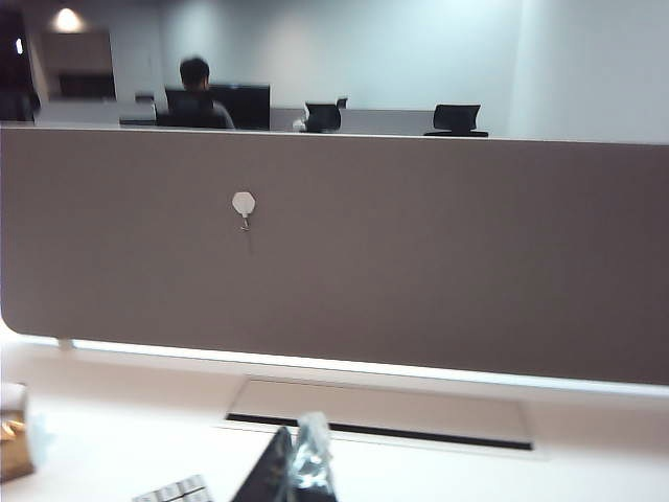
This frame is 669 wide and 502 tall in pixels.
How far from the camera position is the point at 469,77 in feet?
11.32

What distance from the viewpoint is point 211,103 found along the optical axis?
2052mm

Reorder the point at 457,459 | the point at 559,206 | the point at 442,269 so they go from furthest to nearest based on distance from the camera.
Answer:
the point at 442,269, the point at 559,206, the point at 457,459

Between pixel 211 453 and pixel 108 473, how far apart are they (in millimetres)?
107

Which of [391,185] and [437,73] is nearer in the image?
[391,185]

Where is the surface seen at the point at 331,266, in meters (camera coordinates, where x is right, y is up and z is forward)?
(-0.012, -0.023, 0.645)

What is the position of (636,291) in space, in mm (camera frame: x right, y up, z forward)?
(370, -52, 598)

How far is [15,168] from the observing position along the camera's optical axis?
663 millimetres

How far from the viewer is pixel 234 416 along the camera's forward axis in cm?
60.2

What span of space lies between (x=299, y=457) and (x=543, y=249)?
0.57m

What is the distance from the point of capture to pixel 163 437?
0.56m

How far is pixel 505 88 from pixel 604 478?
3.38m

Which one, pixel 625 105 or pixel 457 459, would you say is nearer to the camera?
pixel 457 459

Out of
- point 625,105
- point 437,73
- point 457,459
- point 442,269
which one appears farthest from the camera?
point 437,73

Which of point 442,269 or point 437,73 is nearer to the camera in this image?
point 442,269

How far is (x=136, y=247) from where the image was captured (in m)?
0.68

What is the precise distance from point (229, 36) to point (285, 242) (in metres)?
3.42

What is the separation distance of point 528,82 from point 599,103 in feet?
2.70

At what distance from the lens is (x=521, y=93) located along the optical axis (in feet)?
10.83

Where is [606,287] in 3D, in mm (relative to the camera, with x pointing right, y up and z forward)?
(335, -47, 601)

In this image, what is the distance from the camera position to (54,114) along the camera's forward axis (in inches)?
116.75

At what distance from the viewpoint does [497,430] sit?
0.58m

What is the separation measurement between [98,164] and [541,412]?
2.196 feet
